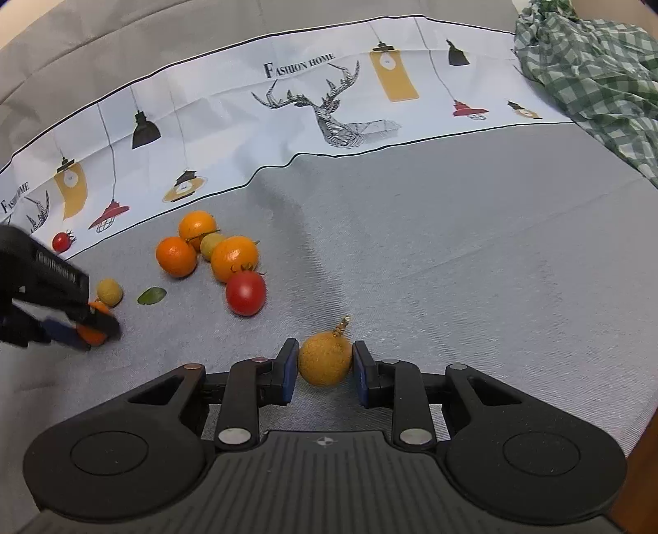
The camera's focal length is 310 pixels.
- object width the tomato at x=245, y=288 (cm): 3
- the small yellow-green fruit at x=108, y=290 depth from viewpoint (cm): 24
